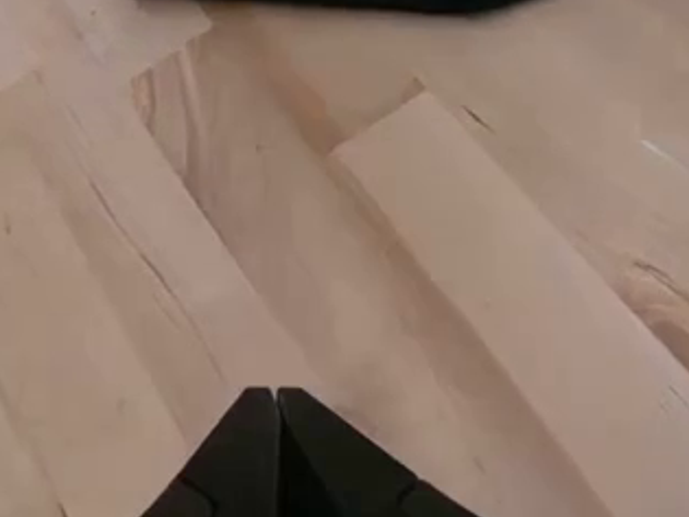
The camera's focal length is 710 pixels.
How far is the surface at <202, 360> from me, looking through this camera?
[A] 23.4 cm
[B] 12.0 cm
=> A
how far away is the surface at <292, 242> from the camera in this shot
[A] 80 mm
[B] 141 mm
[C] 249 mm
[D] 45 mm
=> C
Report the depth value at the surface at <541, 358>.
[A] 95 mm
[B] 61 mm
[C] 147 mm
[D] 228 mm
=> D
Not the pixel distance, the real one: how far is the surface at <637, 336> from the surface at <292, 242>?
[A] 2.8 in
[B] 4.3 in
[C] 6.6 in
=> B
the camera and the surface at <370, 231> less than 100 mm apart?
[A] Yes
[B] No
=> B
